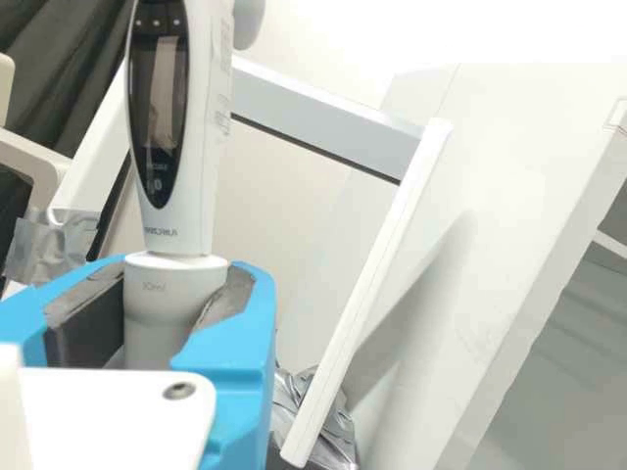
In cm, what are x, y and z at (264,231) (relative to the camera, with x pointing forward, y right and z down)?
(121.7, -15.3, -0.9)

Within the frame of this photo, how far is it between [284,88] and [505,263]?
231 millimetres

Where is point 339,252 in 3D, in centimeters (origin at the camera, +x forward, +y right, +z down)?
(59.3, 3.1, 2.4)

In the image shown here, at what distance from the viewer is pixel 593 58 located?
0.32 m

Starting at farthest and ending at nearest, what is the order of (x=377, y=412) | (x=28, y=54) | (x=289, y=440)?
(x=28, y=54)
(x=377, y=412)
(x=289, y=440)

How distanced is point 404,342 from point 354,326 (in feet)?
0.31

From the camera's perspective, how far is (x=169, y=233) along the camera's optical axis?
0.11 m

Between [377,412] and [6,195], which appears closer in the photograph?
[377,412]

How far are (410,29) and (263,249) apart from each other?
2.282 feet

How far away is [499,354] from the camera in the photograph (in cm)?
31.3

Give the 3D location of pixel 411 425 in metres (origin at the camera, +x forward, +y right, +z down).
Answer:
(0.359, 0.079, 0.160)

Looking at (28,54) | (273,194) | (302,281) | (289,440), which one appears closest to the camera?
(289,440)

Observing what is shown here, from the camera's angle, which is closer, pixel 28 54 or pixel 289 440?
pixel 289 440

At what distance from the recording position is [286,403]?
1.255ft

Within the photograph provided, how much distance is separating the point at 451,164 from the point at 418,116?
0.12 meters

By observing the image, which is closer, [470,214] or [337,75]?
[470,214]

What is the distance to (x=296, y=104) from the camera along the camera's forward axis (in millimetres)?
368

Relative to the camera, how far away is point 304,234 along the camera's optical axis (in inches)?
47.09

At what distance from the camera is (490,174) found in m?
0.37

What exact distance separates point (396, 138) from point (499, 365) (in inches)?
7.59

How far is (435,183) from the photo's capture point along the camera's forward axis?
43.8 cm

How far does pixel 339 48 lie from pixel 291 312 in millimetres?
769

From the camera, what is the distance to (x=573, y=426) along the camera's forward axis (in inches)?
19.47
